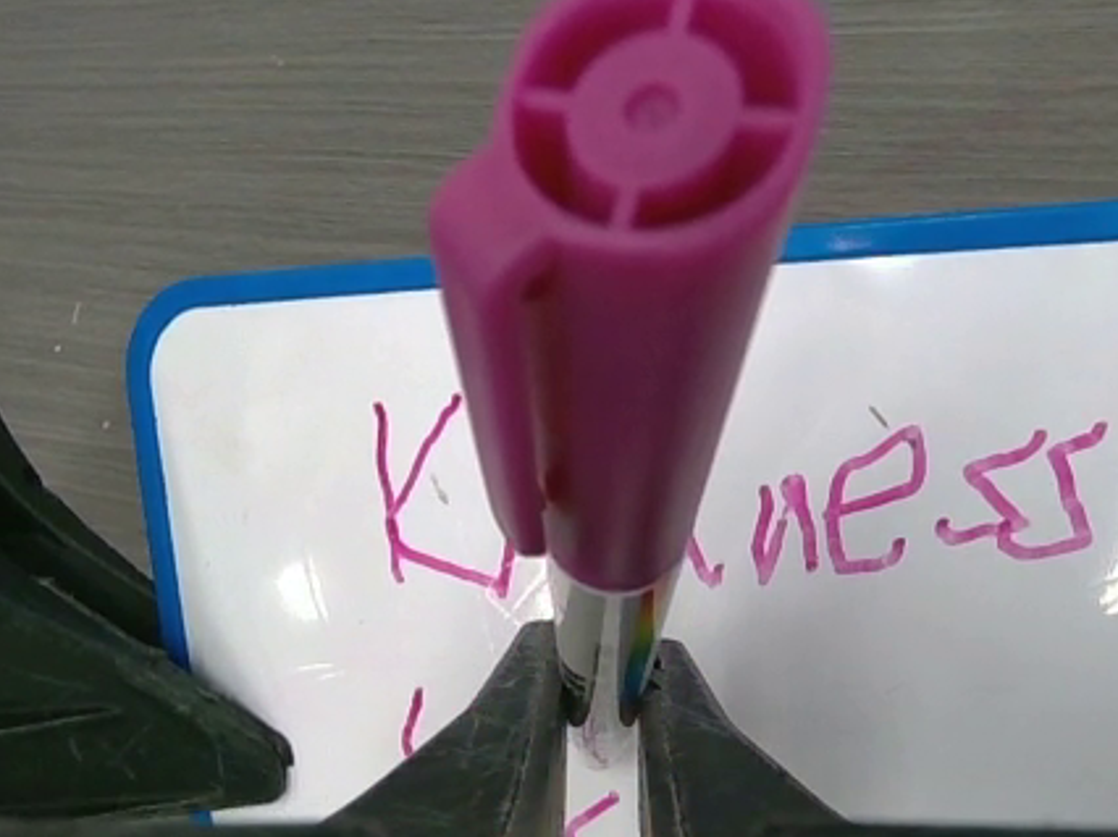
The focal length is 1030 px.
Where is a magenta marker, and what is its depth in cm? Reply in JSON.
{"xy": [610, 229], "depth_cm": 4.6}
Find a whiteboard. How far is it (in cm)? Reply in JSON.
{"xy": [1072, 536], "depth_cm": 16.0}
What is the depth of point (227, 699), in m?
0.218
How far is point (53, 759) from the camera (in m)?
0.205
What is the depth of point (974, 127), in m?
0.335
